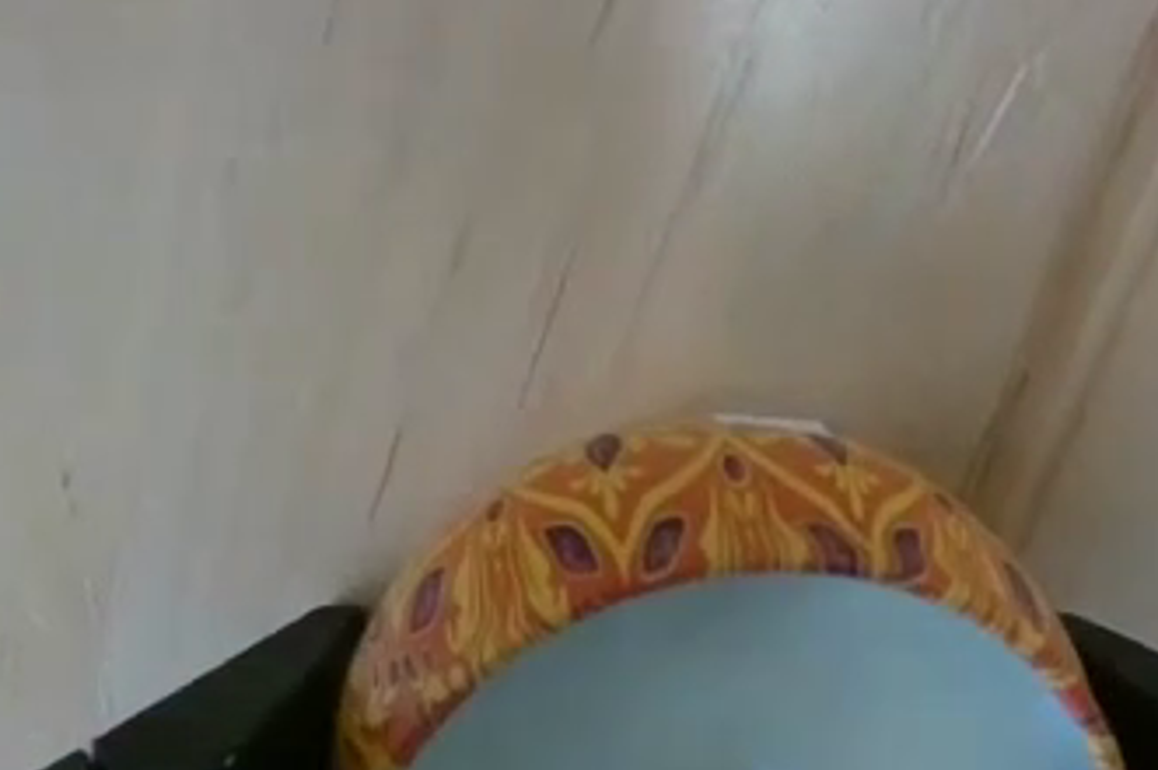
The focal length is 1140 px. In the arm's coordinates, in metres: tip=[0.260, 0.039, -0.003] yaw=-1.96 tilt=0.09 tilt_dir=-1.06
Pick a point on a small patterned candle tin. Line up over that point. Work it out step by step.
Small patterned candle tin: pixel (732, 747)
Where the gripper would land: (699, 659)
Offset right in the picture ~ -0.001 m
Offset up in the picture ~ 0.006 m, ignoring height (the point only appears below the landing spot because of the viewpoint)
Picture right, in the arm's axes = (cos(yaw), sin(yaw)) = (cos(-1.96), sin(-1.96)) = (-0.379, -0.925)
Picture up, in the arm's axes = (-sin(yaw), cos(yaw)) = (0.925, -0.379)
Move = offset right * picture right + offset up * picture up = -0.001 * (-0.379, -0.925) + 0.006 * (0.925, -0.379) = (0.006, -0.001) m
Goal = tip + move = (0.260, 0.039) + (0.006, -0.001) = (0.266, 0.038) m
Distance to move = sqrt(0.006**2 + (-0.001)**2) = 0.006 m
Lined up already (within 0.02 m)? 0.006 < 0.02, so yes
